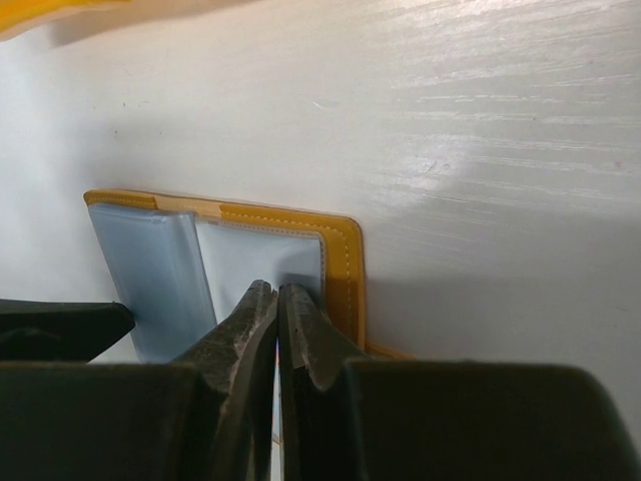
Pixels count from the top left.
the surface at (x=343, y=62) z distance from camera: 0.115 m
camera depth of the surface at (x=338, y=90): 0.119 m
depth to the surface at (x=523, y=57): 0.091 m
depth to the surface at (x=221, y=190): 0.164 m
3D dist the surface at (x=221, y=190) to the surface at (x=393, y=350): 0.085 m
